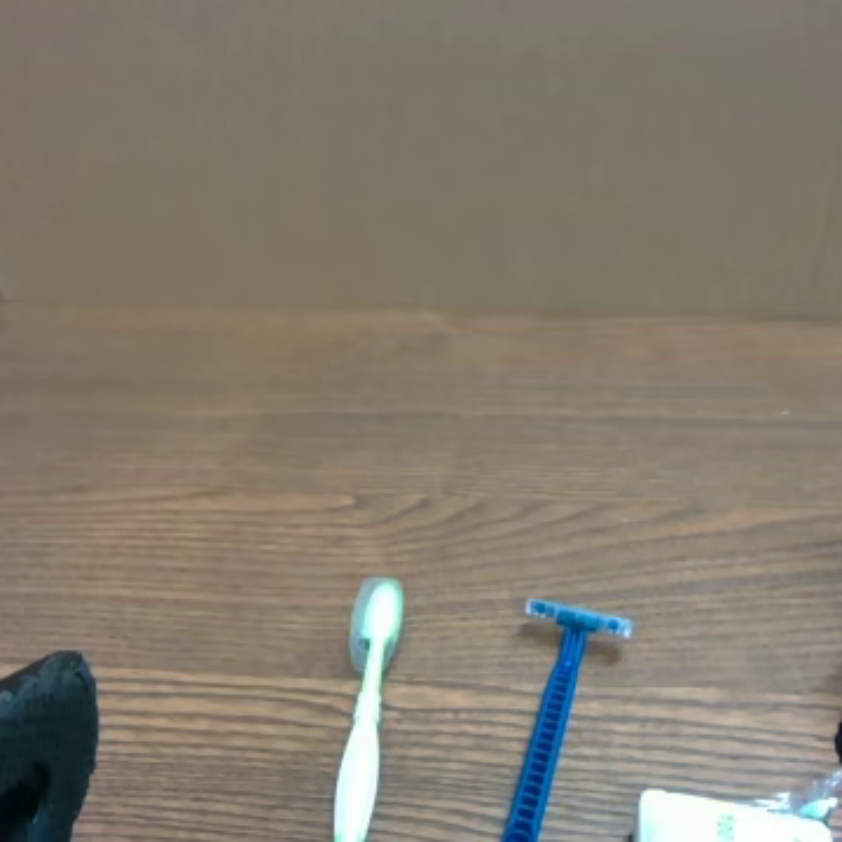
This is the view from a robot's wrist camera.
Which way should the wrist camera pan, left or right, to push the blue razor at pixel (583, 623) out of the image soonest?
left
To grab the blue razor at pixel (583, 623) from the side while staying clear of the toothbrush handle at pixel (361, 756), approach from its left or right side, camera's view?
right
